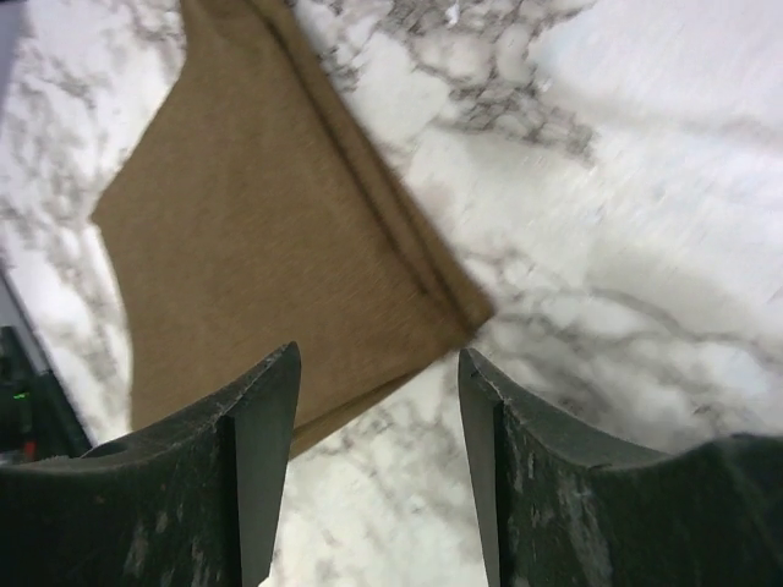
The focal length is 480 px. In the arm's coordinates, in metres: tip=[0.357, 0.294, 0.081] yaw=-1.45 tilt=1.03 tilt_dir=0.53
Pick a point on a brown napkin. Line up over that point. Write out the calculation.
Brown napkin: at (259, 229)
Where the gripper would land: (469, 346)
Gap right in the image ≈ -0.119 m
Gap up in the image ≈ 0.062 m
Image right, in the arm's axes = (cos(yaw), sin(yaw)) = (cos(-1.45), sin(-1.45)) = (0.121, -0.993)
Image up, in the arm's axes = (-sin(yaw), cos(yaw)) = (0.993, 0.121)
Move = gap right · image right + gap up · image up = -0.119 · (0.121, -0.993) + 0.062 · (0.993, 0.121) = (0.047, 0.126) m
Goal = tip + move = (0.357, 0.294) + (0.047, 0.126) = (0.404, 0.420) m
Distance to move = √(0.047² + 0.126²) = 0.134 m
Lined up before moving (within 0.02 m)? 0.134 ≥ 0.02, so no
